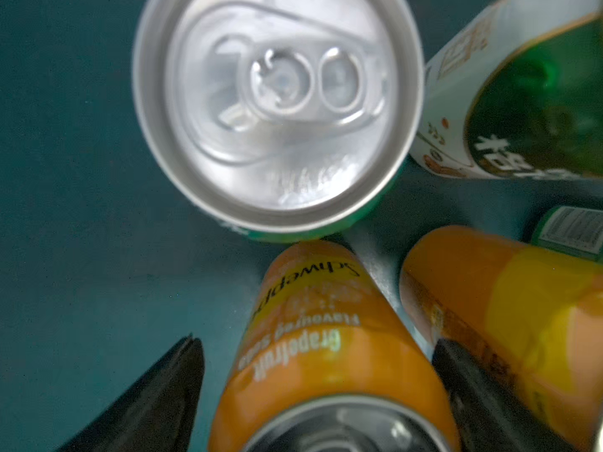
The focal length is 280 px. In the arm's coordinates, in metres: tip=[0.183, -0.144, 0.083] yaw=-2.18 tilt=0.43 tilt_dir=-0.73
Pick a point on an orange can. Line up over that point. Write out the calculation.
Orange can: at (335, 387)
Spot straight below the gripper: (318, 355)
Gap right in the picture ≈ 0.001 m
Gap up in the picture ≈ 0.013 m (measured in the arm's xy plane; from this camera angle, the point appears below the landing spot)
Picture right, in the arm's axes = (cos(yaw), sin(yaw)) = (cos(-2.18), sin(-2.18)) = (-0.572, -0.820)
Picture up, in the arm's axes = (-sin(yaw), cos(yaw)) = (0.820, -0.572)
Move = gap right × picture right + gap up × picture up = 0.001 × (-0.572, -0.820) + 0.013 × (0.820, -0.572) = (0.010, -0.008) m
New position = tip + move = (0.183, -0.144) + (0.010, -0.008) = (0.193, -0.152) m
Length of the move = √(0.010² + (-0.008)²) = 0.013 m
Lined up before moving (within 0.02 m)? 0.013 < 0.02, so yes
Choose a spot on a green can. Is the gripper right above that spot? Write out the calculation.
Green can: at (576, 85)
Spot straight below the gripper: (318, 355)
Gap right in the picture ≈ 0.057 m
Gap up in the picture ≈ 0.075 m
Picture right, in the arm's axes = (cos(yaw), sin(yaw)) = (cos(-2.18), sin(-2.18)) = (-0.572, -0.820)
Picture up, in the arm's axes = (-sin(yaw), cos(yaw)) = (0.820, -0.572)
Move = gap right × picture right + gap up × picture up = 0.057 × (-0.572, -0.820) + 0.075 × (0.820, -0.572) = (0.029, -0.090) m
New position = tip + move = (0.183, -0.144) + (0.029, -0.090) = (0.212, -0.234) m
Length of the move = √(0.029² + (-0.090)²) = 0.095 m
Lined up (within 0.02 m)? 0.095 ≥ 0.02, so no
